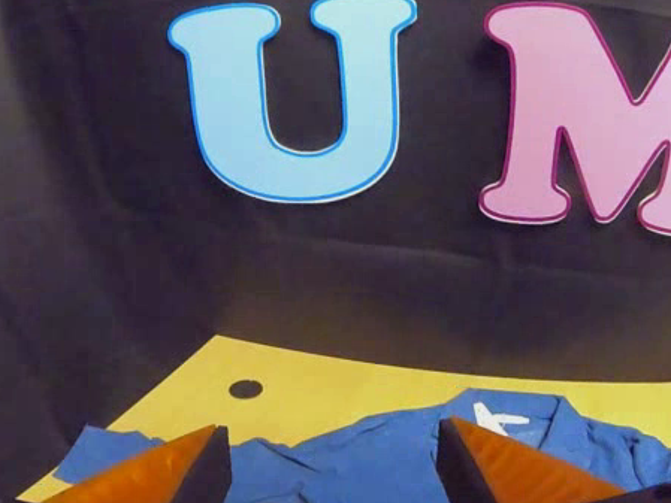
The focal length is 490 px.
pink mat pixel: not in frame
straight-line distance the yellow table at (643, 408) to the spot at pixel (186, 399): 71.1 cm
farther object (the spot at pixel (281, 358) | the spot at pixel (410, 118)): the spot at pixel (281, 358)
